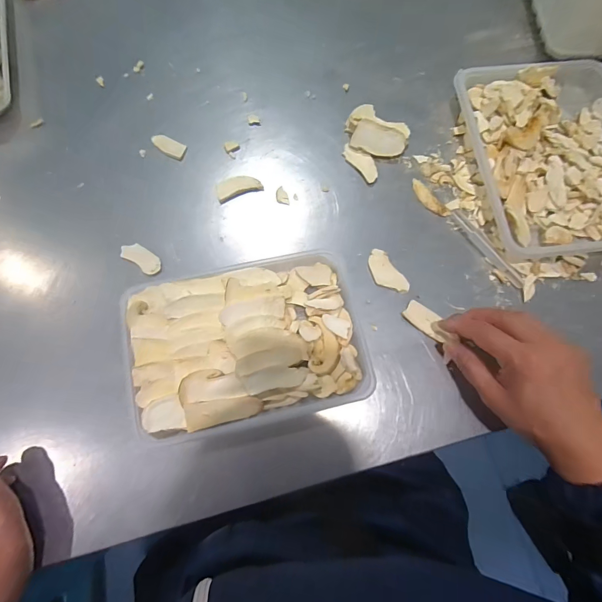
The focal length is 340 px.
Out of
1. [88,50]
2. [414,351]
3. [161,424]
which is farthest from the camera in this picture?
[88,50]

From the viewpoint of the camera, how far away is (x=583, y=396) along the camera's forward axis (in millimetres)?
270

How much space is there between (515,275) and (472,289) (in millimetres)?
50

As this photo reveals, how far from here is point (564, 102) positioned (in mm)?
460

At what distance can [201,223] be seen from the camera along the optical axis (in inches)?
15.75

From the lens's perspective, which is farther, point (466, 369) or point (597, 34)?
point (597, 34)

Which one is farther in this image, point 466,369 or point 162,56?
point 162,56

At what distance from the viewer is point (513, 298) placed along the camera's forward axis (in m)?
0.382

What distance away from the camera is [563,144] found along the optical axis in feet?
1.359

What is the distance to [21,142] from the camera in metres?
0.418

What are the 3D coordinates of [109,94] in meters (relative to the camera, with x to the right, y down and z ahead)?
(-0.244, -0.264, 0.437)

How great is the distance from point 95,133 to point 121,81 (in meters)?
0.083

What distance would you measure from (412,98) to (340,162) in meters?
0.141

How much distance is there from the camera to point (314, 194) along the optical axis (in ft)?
1.350

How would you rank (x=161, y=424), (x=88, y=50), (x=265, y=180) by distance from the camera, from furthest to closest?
(x=88, y=50)
(x=265, y=180)
(x=161, y=424)

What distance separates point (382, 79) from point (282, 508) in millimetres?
538

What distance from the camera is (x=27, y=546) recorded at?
0.296m

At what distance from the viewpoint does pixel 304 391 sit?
0.335 meters

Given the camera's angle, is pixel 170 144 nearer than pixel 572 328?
No

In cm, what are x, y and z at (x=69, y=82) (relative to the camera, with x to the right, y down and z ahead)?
(-29.3, -27.7, 43.4)

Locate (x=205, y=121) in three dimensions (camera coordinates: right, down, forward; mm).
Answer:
(-119, -225, 430)

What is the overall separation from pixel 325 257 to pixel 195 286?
0.141 m

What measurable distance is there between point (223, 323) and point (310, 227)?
0.156m
